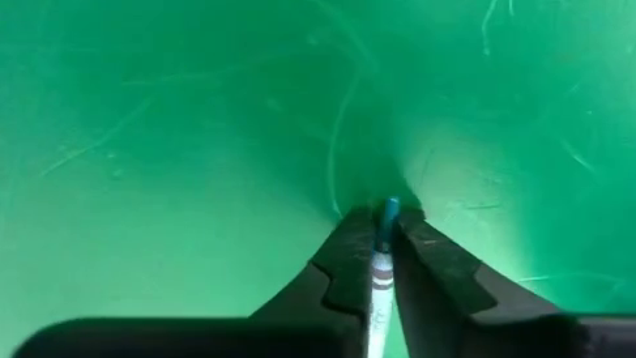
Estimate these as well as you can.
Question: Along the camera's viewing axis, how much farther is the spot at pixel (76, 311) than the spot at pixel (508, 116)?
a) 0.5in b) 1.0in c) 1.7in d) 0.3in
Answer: b

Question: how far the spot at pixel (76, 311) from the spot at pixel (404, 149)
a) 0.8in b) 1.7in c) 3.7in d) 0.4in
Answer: c

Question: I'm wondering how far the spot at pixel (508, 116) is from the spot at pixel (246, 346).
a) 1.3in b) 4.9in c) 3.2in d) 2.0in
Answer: c

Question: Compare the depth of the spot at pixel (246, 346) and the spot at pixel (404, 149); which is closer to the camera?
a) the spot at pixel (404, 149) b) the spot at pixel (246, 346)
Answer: b

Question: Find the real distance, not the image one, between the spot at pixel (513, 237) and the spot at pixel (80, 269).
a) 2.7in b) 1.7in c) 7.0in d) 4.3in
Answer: d

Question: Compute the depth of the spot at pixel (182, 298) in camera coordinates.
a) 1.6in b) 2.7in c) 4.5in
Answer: c

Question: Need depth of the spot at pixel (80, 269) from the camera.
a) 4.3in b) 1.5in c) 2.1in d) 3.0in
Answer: a

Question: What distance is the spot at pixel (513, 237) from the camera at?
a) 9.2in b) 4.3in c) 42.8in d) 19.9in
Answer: b

